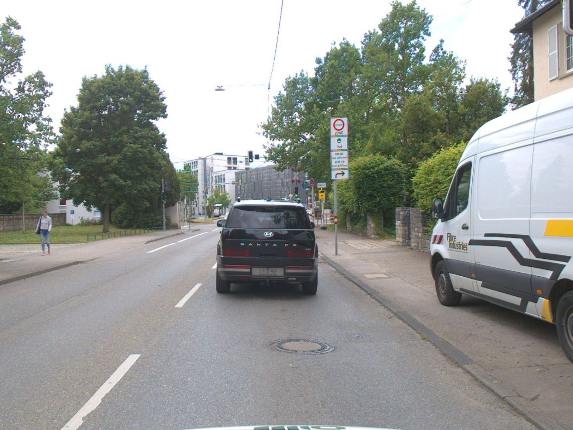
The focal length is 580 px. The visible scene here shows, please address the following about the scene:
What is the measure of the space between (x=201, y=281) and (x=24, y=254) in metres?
14.7

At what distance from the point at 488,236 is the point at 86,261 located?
53.9 ft

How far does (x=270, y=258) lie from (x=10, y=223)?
38.0 meters

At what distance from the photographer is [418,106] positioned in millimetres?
33410

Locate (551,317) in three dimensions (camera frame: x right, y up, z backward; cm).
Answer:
(278, -103, -616)

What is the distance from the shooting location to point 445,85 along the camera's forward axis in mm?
33899

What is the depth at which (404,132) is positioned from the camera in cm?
3792

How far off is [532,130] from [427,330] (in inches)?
104

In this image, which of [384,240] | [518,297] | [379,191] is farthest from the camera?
[379,191]

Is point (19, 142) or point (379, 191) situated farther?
point (379, 191)

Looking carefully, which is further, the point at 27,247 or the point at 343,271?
the point at 27,247

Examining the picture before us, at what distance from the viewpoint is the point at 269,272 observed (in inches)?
383

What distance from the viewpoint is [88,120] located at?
38.7m

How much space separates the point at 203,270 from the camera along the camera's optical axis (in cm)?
1457

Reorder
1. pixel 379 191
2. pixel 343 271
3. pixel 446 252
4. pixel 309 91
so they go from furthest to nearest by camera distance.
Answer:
pixel 309 91, pixel 379 191, pixel 343 271, pixel 446 252

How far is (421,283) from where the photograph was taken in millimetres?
11592

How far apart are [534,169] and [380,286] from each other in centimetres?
555

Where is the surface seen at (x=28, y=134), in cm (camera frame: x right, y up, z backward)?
(-799, 238, -1768)

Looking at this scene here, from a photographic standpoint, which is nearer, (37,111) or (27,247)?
(37,111)

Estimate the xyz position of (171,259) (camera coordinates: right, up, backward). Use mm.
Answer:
(-3706, -1350, -18440)

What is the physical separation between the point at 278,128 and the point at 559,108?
3808cm

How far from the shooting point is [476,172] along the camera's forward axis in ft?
25.7

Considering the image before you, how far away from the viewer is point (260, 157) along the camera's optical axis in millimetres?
49348
